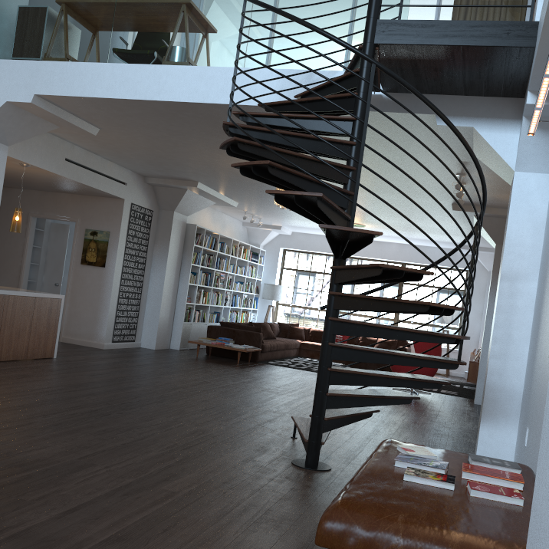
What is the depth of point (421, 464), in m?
3.364
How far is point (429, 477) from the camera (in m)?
3.098
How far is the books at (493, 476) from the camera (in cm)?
332.5
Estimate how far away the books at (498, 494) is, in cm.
300.7
